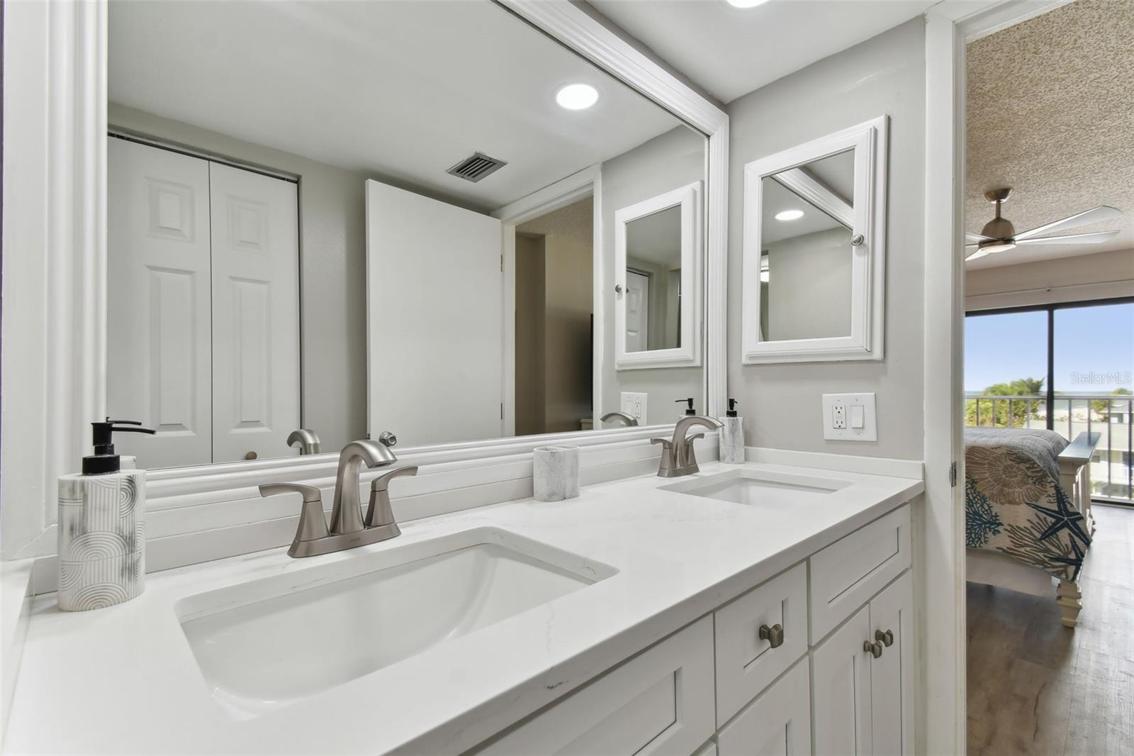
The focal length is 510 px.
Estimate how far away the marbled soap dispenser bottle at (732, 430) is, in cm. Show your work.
Edge pixels: (730, 398), (732, 464)
Physical size ≈ 20.8 cm
Apparent size = √((732 − 730)² + (464 − 398)²) = 66 px
Distance from the camera = focal length × physical size / apparent size = 510 × 20.8 / 66 = 160.7 cm
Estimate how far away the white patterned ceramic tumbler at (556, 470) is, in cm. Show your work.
Edge pixels: (556, 446), (556, 501)
Physical size ≈ 11.9 cm
Apparent size = 501 − 446 = 55 px
Distance from the camera = focal length × physical size / apparent size = 510 × 11.9 / 55 = 110.3 cm
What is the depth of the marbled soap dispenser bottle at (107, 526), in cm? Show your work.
Edge pixels: (108, 417), (94, 609)
Physical size ≈ 21.2 cm
Apparent size = √((108 − 94)² + (609 − 417)²) = 193 px
Distance from the camera = focal length × physical size / apparent size = 510 × 21.2 / 193 = 56.0 cm
